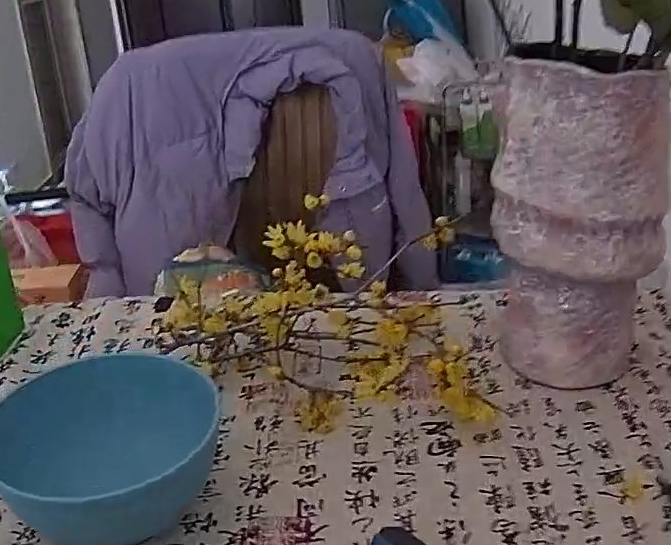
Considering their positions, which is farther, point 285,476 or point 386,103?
point 386,103

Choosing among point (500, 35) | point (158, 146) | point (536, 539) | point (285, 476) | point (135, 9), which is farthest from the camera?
point (135, 9)

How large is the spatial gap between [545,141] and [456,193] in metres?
1.610

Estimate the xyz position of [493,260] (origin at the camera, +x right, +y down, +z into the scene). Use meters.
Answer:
(0.403, -0.036, 1.867)

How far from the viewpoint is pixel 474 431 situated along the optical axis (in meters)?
0.498

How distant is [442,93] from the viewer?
1931mm

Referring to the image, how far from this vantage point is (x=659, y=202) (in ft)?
1.582

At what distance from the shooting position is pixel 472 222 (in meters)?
2.085

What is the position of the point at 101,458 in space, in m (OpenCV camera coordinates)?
(-0.151, 0.121, 0.457)

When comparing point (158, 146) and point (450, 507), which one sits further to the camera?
point (158, 146)

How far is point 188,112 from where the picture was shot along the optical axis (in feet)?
3.800

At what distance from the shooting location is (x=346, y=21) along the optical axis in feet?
9.516

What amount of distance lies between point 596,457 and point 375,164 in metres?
0.720

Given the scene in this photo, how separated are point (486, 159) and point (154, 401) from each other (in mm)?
1664

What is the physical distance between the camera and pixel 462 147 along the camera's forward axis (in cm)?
194.9

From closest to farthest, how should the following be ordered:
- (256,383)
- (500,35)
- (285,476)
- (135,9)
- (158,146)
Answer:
(285,476)
(256,383)
(158,146)
(500,35)
(135,9)

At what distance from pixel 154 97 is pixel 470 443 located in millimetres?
861

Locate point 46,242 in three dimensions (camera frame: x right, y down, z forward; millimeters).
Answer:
(-604, -71, 1490)

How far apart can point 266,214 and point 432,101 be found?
91.0cm

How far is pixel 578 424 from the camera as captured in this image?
502 millimetres

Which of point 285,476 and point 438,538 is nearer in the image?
point 438,538

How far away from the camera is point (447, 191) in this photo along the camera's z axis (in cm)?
206.4

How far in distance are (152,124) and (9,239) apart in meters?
0.517
